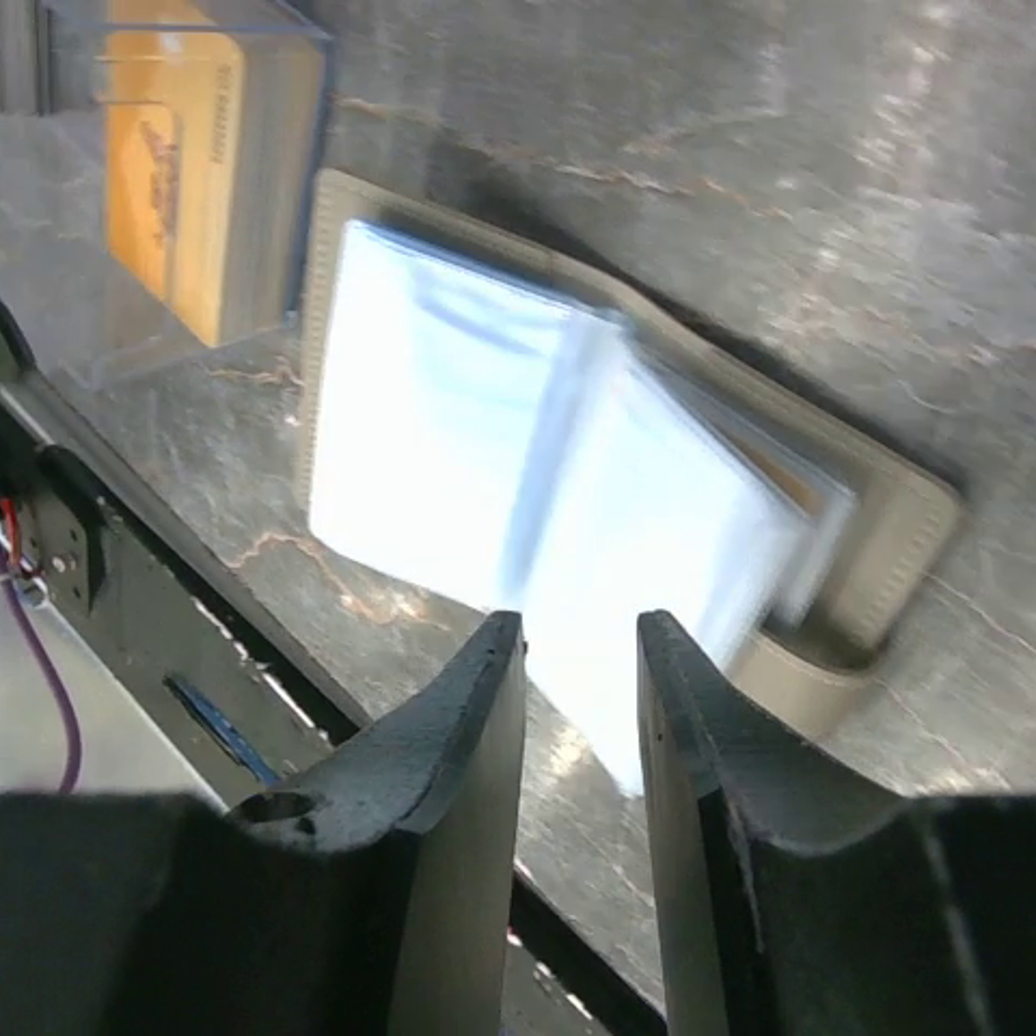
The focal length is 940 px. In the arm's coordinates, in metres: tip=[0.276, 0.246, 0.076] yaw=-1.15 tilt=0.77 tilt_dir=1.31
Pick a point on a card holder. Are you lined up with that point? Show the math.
Card holder: at (806, 670)
Going straight down, the gripper lands at: (715, 537)
Offset right in the picture ≈ 0.016 m
Offset up in the picture ≈ -0.030 m
Picture right, in the arm's axes = (cos(yaw), sin(yaw)) = (cos(-1.15), sin(-1.15)) = (0.408, -0.913)
Picture up, in the arm's axes = (-sin(yaw), cos(yaw)) = (0.913, 0.408)
Move = offset right × picture right + offset up × picture up = 0.016 × (0.408, -0.913) + (-0.030) × (0.913, 0.408) = (-0.021, -0.027) m
New position = tip + move = (0.276, 0.246) + (-0.021, -0.027) = (0.255, 0.219) m
Length of the move = √((-0.021)² + (-0.027)²) = 0.034 m
Lined up (within 0.02 m)? 0.034 ≥ 0.02, so no
